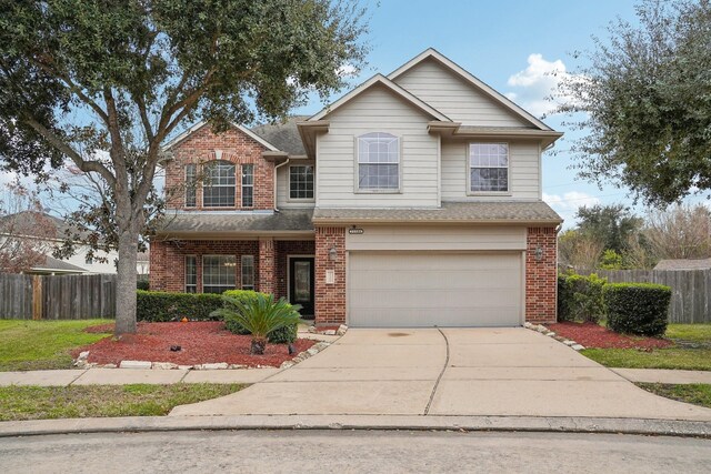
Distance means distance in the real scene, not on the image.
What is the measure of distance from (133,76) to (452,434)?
786cm

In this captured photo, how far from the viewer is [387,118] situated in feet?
50.4

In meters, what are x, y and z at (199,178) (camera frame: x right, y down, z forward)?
(-4.75, -1.79, 16.64)

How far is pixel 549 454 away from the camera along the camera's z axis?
5.27 metres

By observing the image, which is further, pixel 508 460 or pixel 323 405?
pixel 323 405

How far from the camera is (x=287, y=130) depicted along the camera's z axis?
19891 mm

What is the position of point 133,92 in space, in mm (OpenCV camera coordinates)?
(-4232, -2758, 10438)

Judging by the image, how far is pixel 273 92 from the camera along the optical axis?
1085 centimetres

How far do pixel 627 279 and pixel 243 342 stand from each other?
13.4 m

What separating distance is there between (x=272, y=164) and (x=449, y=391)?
11770 millimetres

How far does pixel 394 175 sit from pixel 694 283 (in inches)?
417

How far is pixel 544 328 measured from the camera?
13930 mm

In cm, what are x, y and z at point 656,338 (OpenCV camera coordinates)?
(674, 227, 1227)

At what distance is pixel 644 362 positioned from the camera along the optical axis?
947cm

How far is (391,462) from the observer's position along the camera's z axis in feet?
16.5

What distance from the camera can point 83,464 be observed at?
199 inches

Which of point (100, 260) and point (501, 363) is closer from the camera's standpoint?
point (501, 363)

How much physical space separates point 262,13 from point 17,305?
14.3m

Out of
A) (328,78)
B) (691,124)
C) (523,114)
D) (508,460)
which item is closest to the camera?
(508,460)

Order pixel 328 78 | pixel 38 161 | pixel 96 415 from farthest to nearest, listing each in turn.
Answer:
pixel 38 161 → pixel 328 78 → pixel 96 415

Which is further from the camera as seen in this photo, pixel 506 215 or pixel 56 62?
pixel 506 215

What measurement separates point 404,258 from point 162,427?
32.1ft

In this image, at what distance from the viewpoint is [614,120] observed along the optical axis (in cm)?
905
